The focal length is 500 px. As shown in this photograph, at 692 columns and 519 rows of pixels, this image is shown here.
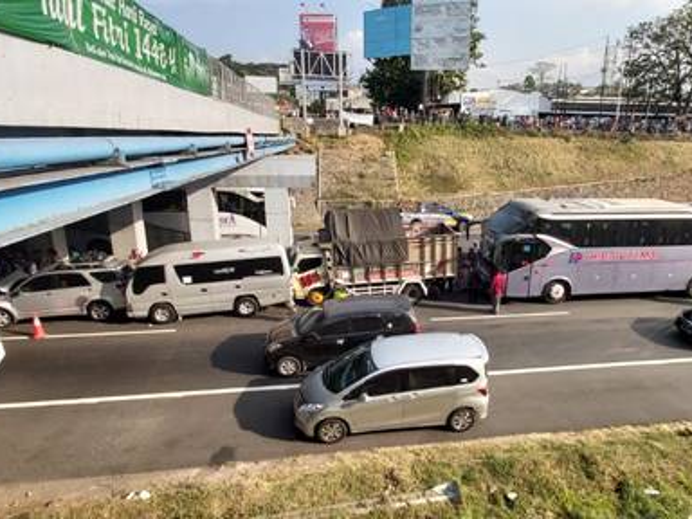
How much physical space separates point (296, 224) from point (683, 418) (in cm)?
2638

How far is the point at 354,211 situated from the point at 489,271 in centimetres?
505

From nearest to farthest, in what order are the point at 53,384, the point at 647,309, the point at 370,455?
the point at 370,455 → the point at 53,384 → the point at 647,309

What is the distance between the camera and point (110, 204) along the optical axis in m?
9.70

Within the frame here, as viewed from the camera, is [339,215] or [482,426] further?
[339,215]

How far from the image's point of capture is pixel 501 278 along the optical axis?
14.9 metres

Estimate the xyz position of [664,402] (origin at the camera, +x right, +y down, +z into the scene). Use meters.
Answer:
(6.81, 3.07, 9.87)

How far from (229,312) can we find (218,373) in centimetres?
406

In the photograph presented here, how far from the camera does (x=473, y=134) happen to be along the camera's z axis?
40631 mm

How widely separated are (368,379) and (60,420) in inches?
244

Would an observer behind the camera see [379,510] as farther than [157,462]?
No

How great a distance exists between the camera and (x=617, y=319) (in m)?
14.5

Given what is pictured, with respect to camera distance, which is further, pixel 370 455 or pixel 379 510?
pixel 370 455

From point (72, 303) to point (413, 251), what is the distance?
33.4 ft

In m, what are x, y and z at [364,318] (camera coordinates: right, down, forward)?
(0.48, 1.33, 11.34)

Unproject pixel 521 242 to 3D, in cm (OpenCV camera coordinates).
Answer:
(577, -56, 1563)

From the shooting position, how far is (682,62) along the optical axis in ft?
155

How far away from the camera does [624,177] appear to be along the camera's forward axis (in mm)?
38216

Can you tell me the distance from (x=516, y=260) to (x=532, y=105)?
160ft

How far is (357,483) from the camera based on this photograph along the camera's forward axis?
307 inches

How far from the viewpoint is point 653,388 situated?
10447mm

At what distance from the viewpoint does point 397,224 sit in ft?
52.0

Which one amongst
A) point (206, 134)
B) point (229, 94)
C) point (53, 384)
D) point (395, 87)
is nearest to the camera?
point (53, 384)
